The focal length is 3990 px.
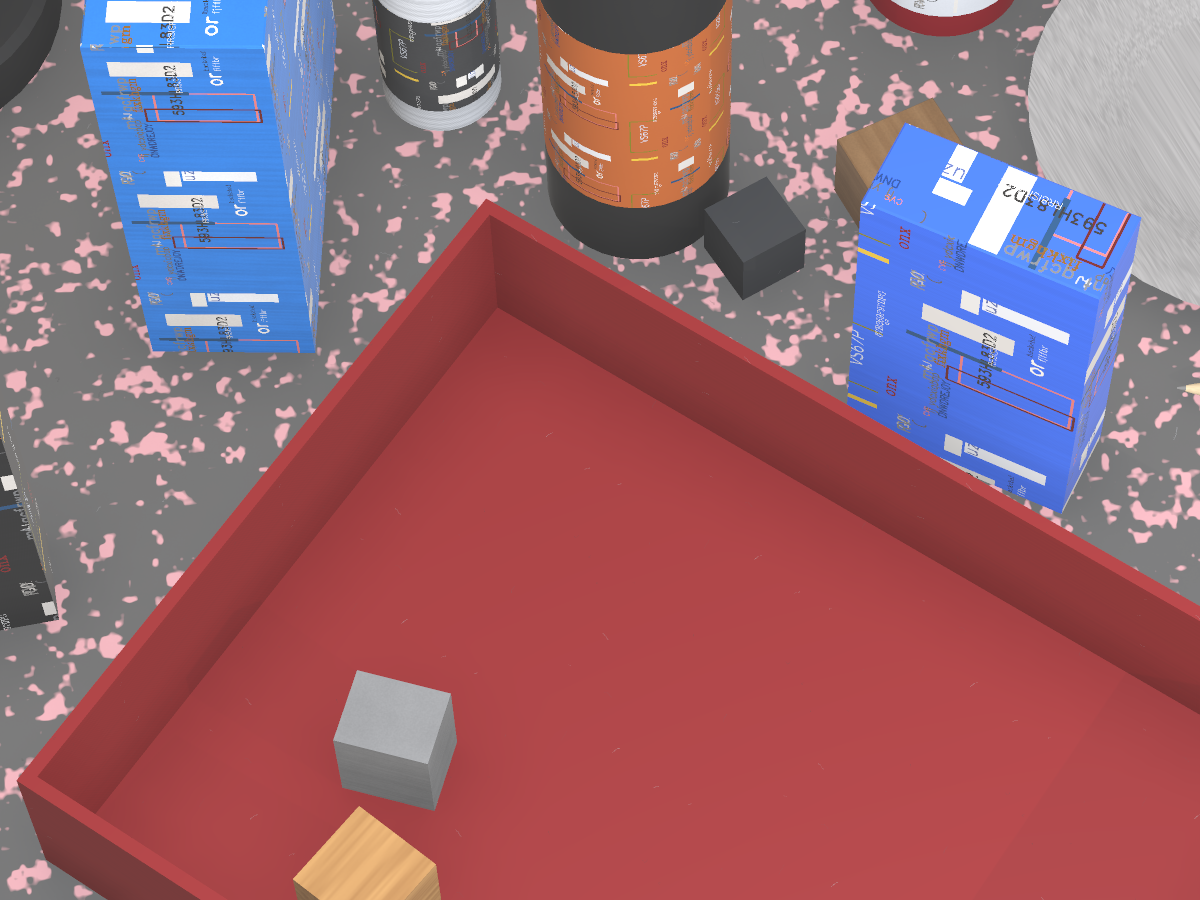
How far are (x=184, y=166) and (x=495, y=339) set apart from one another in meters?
0.178

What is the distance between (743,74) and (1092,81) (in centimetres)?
14.7

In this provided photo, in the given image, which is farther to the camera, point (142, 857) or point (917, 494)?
point (917, 494)

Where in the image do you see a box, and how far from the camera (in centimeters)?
[218, 162], 150.1 centimeters

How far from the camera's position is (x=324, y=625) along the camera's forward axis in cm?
156.5

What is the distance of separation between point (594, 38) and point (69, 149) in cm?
27.9

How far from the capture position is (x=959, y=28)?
169.1cm

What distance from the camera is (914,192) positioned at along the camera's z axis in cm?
146.0

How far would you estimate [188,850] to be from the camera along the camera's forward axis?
1.521m

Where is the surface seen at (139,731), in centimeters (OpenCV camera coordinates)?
(-17.6, 10.8, 152.5)

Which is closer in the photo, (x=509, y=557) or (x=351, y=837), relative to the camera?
(x=351, y=837)

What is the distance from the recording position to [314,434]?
60.06 inches

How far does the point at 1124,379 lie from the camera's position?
63.53 inches

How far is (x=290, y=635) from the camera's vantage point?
1.563 metres

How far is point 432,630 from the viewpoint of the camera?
61.54 inches

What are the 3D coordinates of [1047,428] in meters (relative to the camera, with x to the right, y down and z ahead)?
(0.172, -0.008, 1.533)

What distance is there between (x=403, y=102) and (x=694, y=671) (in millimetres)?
285
